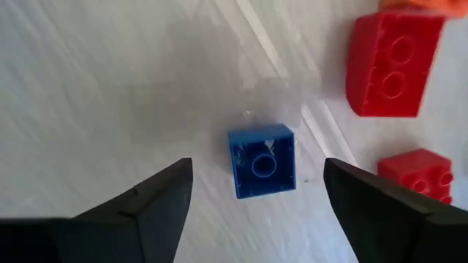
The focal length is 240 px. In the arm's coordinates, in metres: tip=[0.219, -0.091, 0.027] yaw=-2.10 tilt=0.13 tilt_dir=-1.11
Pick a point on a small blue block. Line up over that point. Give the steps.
Small blue block: pixel (261, 162)
Spot straight below the gripper: (252, 161)
Error right in the image ≈ 0.005 m
Error up in the image ≈ -0.001 m
Image right, in the arm's axes = (cos(yaw), sin(yaw)) = (cos(-2.10), sin(-2.10)) = (-0.505, -0.863)
Image up, in the arm's axes = (-sin(yaw), cos(yaw)) = (0.863, -0.505)
Move = error right × image right + error up × image up = 0.005 × (-0.505, -0.863) + (-0.001) × (0.863, -0.505) = (-0.003, -0.004) m
Target = tip + move = (0.219, -0.091) + (-0.003, -0.004) = (0.216, -0.095) m
Length of the move = √((-0.003)² + (-0.004)²) = 0.005 m
Lined up already (within 0.02 m)? 0.005 < 0.02, so yes
